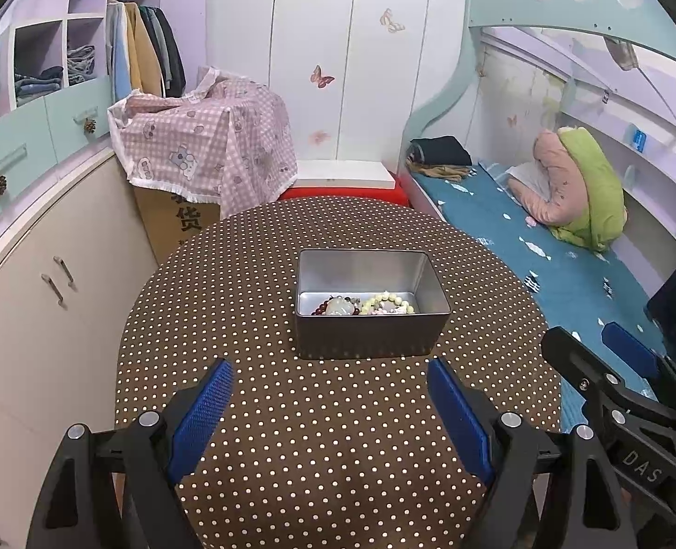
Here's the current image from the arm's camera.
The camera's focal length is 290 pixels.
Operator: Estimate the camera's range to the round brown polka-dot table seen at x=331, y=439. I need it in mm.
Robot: about 222mm
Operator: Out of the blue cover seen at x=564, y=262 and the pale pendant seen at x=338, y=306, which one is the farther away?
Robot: the blue cover
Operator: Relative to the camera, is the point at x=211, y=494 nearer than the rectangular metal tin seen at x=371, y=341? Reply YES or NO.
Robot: YES
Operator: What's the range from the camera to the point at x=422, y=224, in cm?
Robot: about 49.7cm
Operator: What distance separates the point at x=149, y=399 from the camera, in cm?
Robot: about 22.4cm
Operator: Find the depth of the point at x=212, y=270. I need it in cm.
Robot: about 37.4cm
